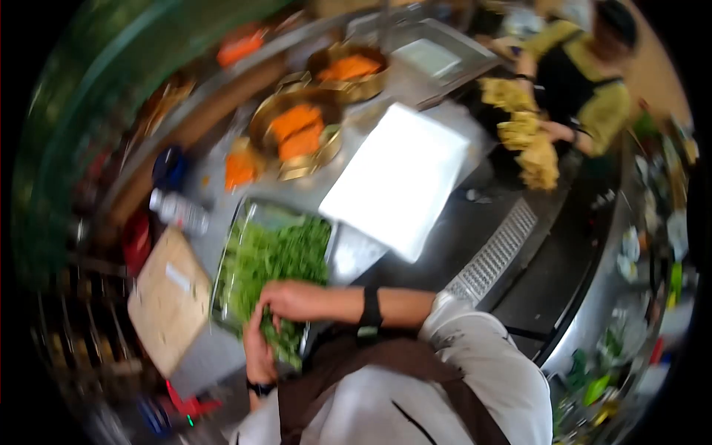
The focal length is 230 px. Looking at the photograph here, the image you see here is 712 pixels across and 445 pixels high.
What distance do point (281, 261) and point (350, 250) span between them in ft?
0.590

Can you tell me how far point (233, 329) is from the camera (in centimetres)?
51.5

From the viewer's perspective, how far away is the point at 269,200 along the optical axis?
0.620 meters

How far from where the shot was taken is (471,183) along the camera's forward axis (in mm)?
1419

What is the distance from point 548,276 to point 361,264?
1.194 meters

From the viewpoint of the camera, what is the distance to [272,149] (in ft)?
2.183

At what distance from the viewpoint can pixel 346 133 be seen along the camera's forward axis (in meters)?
0.692

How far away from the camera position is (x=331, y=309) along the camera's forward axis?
337 millimetres

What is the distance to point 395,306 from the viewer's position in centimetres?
35.0

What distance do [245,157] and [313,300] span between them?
0.457 meters

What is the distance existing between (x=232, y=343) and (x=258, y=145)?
1.995 ft

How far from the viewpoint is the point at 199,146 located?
68.3 centimetres

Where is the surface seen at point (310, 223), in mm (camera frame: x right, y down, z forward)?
(-123, 20, 586)

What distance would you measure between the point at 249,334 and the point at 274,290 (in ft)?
0.345

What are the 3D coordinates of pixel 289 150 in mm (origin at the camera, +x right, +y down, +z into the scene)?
(-199, -190, 627)

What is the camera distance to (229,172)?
0.624m

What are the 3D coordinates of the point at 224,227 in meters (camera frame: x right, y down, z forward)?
(-0.424, 0.038, 0.634)

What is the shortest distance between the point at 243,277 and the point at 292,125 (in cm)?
44.8
